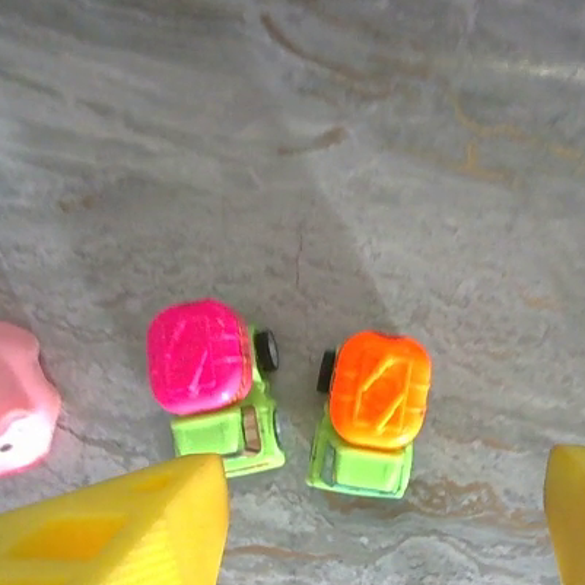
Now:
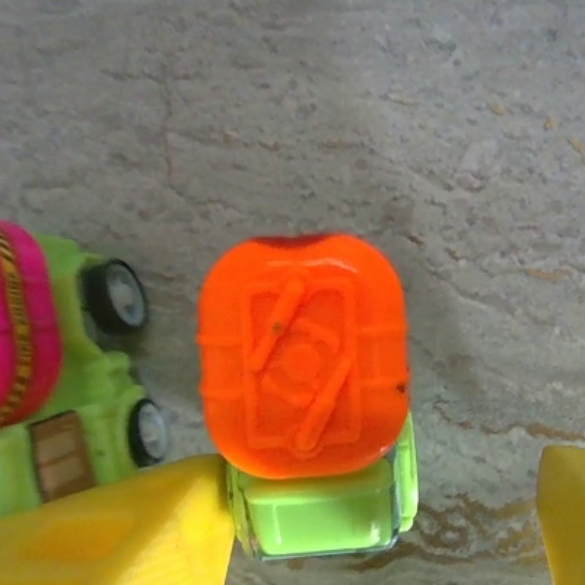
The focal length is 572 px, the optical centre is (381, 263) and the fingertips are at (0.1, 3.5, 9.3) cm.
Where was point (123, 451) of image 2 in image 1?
[271, 432]
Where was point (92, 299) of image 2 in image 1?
[258, 350]
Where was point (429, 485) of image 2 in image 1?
[426, 469]
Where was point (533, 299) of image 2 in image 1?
[490, 368]
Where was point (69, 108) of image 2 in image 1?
[245, 241]
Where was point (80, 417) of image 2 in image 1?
[255, 410]
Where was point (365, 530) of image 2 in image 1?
[388, 482]
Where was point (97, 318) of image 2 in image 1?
[259, 360]
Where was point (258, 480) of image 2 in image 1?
[347, 443]
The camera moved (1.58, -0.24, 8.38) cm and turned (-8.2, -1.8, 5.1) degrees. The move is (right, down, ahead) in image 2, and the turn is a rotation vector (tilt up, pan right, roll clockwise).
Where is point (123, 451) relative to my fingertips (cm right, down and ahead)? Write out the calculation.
In image 1: (271, 432)
Lens distortion: small
Without the rotation = (271, 432) rotated by (8.2, 1.8, -5.1) degrees = (304, 353)
Shift in x = 304 - 123 = 181 px
Pixels from centre = 304 - 381 = -77 px
Depth = (focal length * move right - pixels from centre * move ahead) / shift = (572 * 1.58 - (-77) * 8.38) / 181 = (903.76 - (-645.26)) / 181 = 1549.02 / 181 = 8.6 cm
Right of the camera = (x - centre x) * depth / focal length = (123 - 381) * 8.6 / 572 = -3.9 cm
Down from the camera = (y - centre y) * depth / focal length = (451 - 263) * 8.6 / 572 = 2.8 cm
Offset = (right, down, depth) - fingertips = (-3.9, 2.8, 8.6) - (0.1, 3.5, 9.3) = (-4.0, -0.7, -0.7) cm
Between the fingers? maybe
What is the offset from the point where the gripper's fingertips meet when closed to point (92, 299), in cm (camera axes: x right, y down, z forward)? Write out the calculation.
In image 1: (258, 350)
Lens distortion: small
Without the rotation = (258, 350) rotated by (8.2, 1.8, -5.1) degrees = (283, 277)
Shift in x = 283 - 92 = 191 px
Pixels from centre = 283 - 381 = -98 px
Depth = (focal length * move right - pixels from centre * move ahead) / shift = (572 * 1.58 - (-98) * 8.38) / 191 = (903.76 - (-821.24)) / 191 = 1725 / 191 = 9.0 cm
Right of the camera = (x - centre x) * depth / focal length = (92 - 381) * 9.0 / 572 = -4.5 cm
Down from the camera = (y - centre y) * depth / focal length = (299 - 263) * 9.0 / 572 = 0.6 cm
Offset = (right, down, depth) - fingertips = (-4.5, 0.6, 9.0) - (0.1, 3.5, 9.3) = (-4.6, -2.9, -0.3) cm
Between the fingers? no
